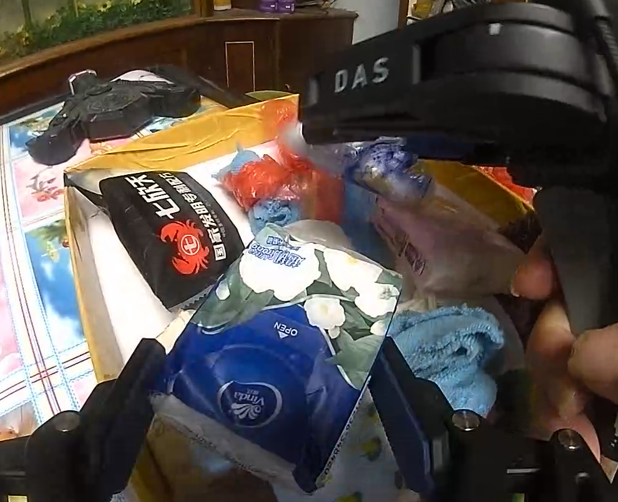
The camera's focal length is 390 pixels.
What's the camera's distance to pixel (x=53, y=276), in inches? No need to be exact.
About 8 in from the camera.

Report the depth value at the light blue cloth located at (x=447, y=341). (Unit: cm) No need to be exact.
Maybe 12 cm.

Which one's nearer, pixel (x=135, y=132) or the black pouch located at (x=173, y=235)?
The black pouch located at (x=173, y=235).

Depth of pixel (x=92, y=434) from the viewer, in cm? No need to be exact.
Approximately 7 cm.

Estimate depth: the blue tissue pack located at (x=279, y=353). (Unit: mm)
About 97 mm from the camera.

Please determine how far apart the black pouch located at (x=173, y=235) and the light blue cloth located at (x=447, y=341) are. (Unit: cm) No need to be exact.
They're about 13 cm apart.

